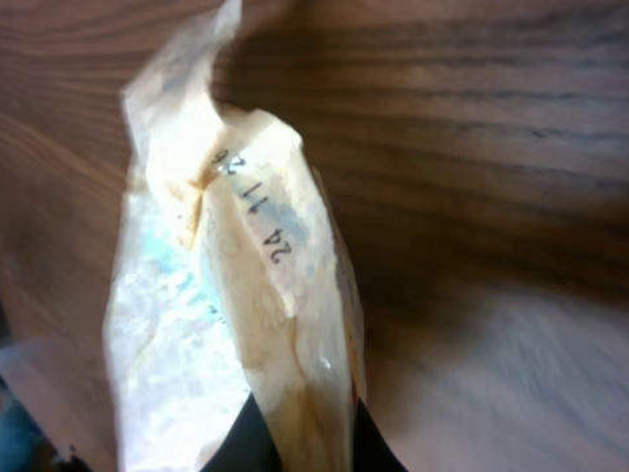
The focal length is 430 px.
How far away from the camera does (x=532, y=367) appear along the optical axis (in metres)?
0.10

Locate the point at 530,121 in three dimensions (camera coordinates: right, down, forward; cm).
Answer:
(4.2, -2.2, 8.2)

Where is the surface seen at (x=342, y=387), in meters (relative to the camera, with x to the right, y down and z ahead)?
(0.005, 0.026, 0.074)

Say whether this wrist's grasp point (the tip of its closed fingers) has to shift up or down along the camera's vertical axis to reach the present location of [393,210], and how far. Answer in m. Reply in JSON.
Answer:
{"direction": "up", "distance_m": 0.041}

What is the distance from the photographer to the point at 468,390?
11.1cm

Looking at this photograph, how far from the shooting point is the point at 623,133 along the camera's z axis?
7.4cm

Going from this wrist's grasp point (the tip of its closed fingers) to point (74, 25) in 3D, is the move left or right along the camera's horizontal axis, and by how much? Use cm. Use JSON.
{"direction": "left", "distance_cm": 10.2}

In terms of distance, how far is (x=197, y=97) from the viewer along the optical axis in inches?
4.91

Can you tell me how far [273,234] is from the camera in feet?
0.30

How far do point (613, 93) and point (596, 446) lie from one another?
0.08m

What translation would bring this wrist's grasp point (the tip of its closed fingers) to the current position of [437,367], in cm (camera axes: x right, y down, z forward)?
(3.3, 0.1, 2.0)

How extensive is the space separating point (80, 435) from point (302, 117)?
1.390 feet

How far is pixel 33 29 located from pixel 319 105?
0.17m

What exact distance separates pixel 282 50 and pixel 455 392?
0.338ft

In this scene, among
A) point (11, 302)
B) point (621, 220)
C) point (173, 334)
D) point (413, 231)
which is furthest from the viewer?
point (11, 302)

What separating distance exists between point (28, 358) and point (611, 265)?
0.52m

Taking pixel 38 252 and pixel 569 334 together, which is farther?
pixel 38 252

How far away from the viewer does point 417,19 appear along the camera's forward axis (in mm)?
90

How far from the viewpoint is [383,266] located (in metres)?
0.12

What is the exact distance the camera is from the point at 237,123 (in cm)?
11.7

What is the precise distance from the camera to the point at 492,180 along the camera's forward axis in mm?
90

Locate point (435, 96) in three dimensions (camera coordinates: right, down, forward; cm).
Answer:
(2.6, -3.0, 9.2)

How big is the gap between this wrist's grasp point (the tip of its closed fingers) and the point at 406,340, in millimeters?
35

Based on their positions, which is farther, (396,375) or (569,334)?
(396,375)

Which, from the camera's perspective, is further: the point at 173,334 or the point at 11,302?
the point at 11,302

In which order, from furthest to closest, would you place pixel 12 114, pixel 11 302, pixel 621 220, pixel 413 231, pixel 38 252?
pixel 11 302 > pixel 38 252 > pixel 12 114 > pixel 413 231 > pixel 621 220
